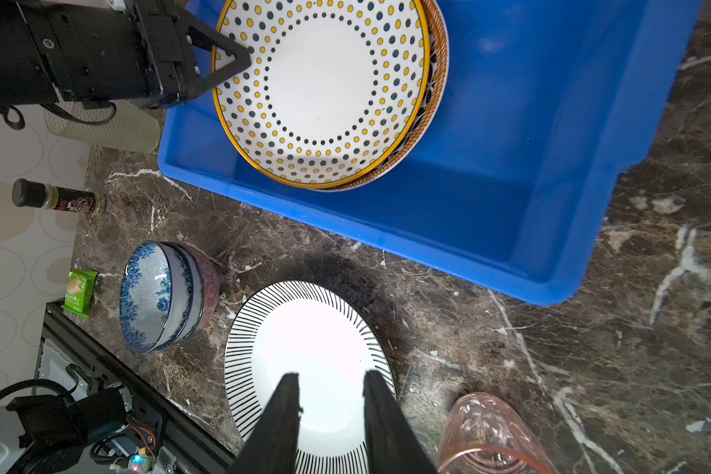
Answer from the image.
[request] Which image half, left or right, should the arm drop a lid in so it shares a side with the pink cup?
[reply] right
[request] Nudging the pink cup sideways with fingers on its right side in the camera's view: toward the gripper or away from the gripper?
[reply] toward the gripper
[request] Using clock directions with 12 straight ahead, is the blue plastic bin at 486,206 nearer 9 o'clock or 3 o'clock for someone behind the camera facing the same way?
[reply] 3 o'clock
[request] For someone behind the camera facing the same way, is the blue plastic bin at 486,206 on their left-hand side?
[reply] no
